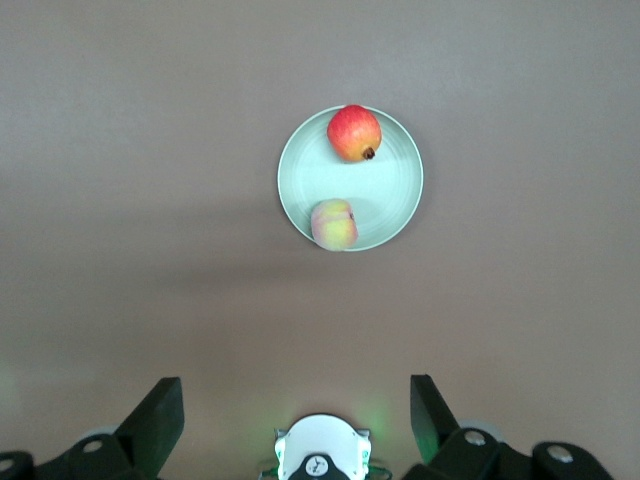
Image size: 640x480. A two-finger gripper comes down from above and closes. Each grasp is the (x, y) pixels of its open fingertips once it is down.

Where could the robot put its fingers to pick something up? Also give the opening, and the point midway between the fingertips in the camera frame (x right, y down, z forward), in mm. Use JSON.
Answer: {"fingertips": [[305, 220], [363, 228]], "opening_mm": 90, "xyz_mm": [18, -26, 595]}

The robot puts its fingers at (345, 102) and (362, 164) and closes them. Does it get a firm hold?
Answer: Yes

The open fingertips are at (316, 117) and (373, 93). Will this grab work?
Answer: No

